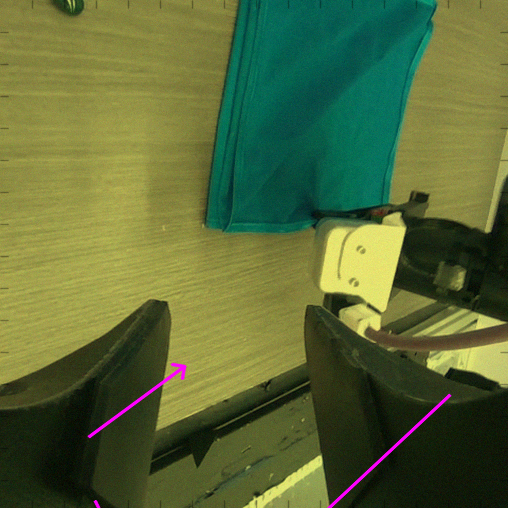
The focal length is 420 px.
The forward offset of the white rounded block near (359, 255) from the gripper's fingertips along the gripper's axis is 6.9 cm.
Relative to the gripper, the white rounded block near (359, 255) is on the right.
